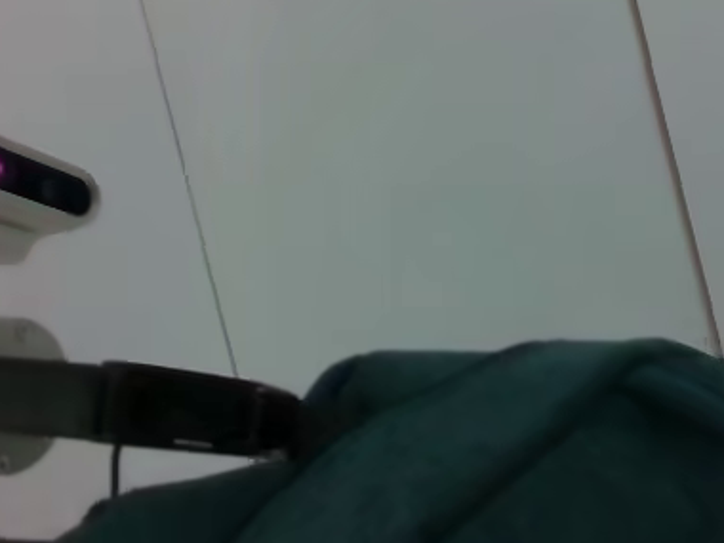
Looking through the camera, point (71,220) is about 483 millimeters away.
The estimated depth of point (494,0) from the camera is 602 millimeters.
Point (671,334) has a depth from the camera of 564 millimeters.
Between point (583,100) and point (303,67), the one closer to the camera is point (583,100).
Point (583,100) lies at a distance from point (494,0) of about 74 millimeters.
